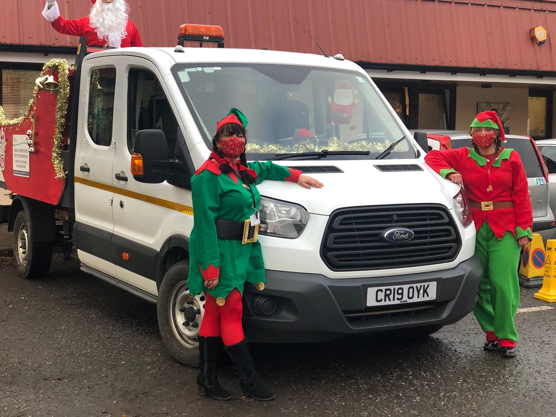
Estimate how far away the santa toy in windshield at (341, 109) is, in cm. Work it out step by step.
Opposite edges: (344, 82), (341, 124)
Actual size ≈ 34.6 cm
Apparent size = √((344 − 341)² + (124 − 82)²) = 42 px
Focal length ≈ 680 px
Distance from the camera = focal length × actual size / apparent size = 680 × 34.6 / 42 = 560.2 cm
